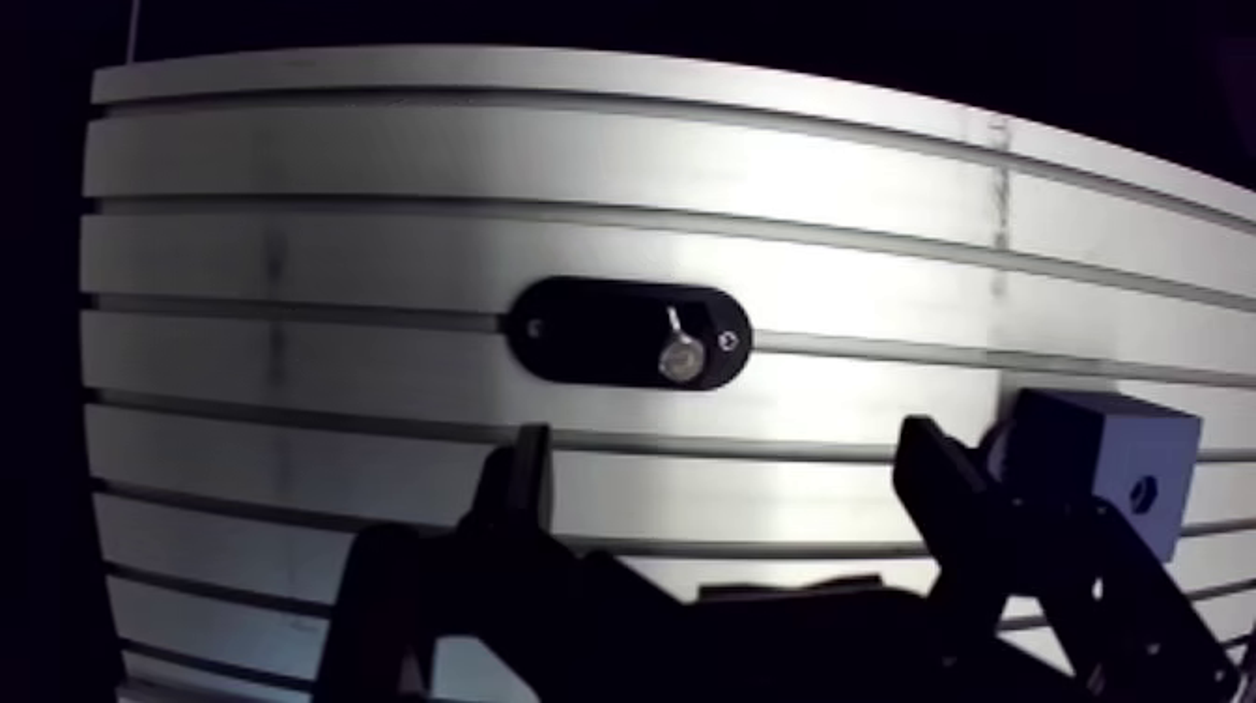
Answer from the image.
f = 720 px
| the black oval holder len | 109 mm |
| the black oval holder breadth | 44 mm |
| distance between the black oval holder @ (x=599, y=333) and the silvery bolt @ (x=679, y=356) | 49 mm |
